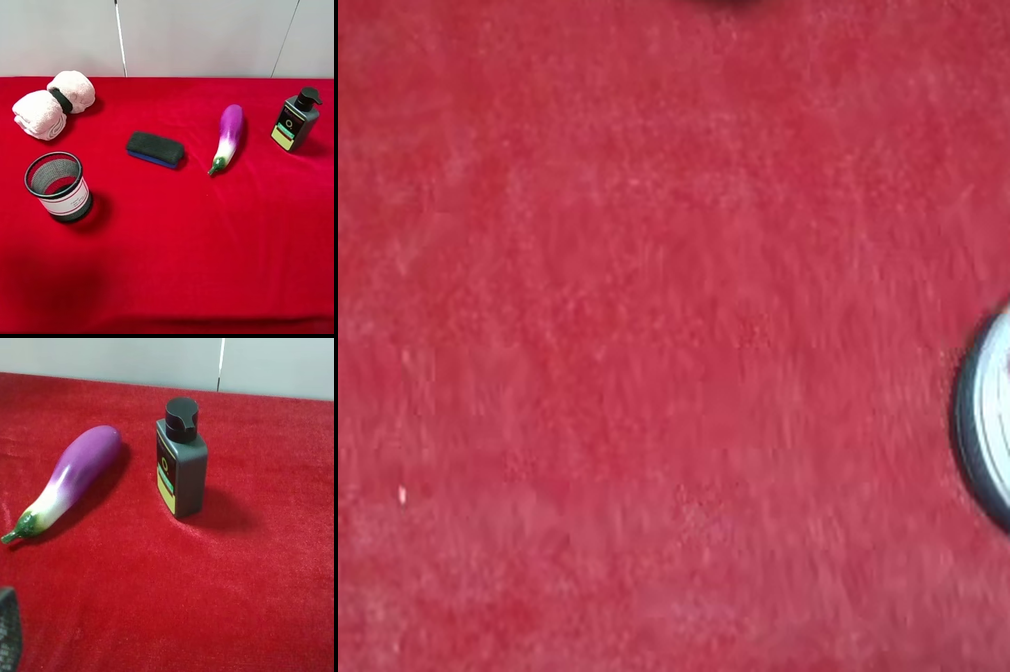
Point 748,119 from point 490,324, distance? [meters] Round it. Return JSON. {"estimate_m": 0.10}
Can you measure point 869,240 to point 518,99? [meters] Round it. Return JSON. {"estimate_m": 0.11}
At what distance from the camera does point 869,240 appear? [meters] Round it. Return JSON. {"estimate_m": 0.36}
In this photo, does point 926,647 lie less than 0.2 metres from the point the shot was taken from? Return JSON. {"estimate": false}
How far back from the lens is point 695,66? [meters] Round it. Return JSON. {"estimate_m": 0.37}
what's the real distance point 751,479 to point 926,647
[meters] Round it. Return JSON. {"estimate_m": 0.06}
From this vantage point, how far off is point 751,479? [meters] Round it. Return JSON. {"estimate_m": 0.35}
For this image, determine the depth of point 490,324. [meters] Round it. Return JSON. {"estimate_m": 0.36}
